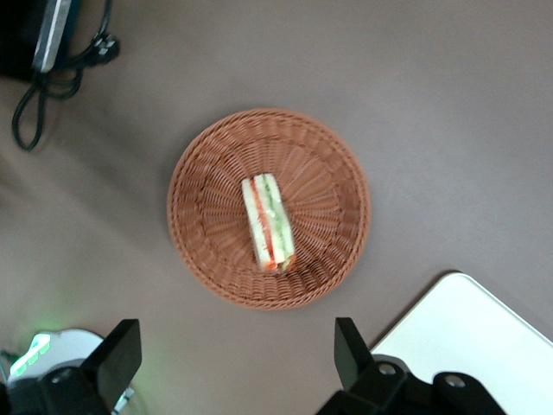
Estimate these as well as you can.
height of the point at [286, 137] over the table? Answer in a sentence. Its height is 1.8 centimeters.
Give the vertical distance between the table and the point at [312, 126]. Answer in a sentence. It's 5.1 centimeters up.
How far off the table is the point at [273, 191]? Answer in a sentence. Its height is 5.3 centimeters.
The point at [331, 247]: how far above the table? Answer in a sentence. Its height is 1.6 centimeters.
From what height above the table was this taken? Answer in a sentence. The camera is at 52.3 centimeters.
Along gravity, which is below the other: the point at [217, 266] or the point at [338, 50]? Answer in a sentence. The point at [338, 50] is lower.
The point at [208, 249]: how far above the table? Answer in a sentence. It's 2.3 centimeters up.
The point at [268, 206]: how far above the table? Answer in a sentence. Its height is 7.4 centimeters.
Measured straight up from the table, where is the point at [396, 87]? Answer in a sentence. It's 0.0 centimeters up.
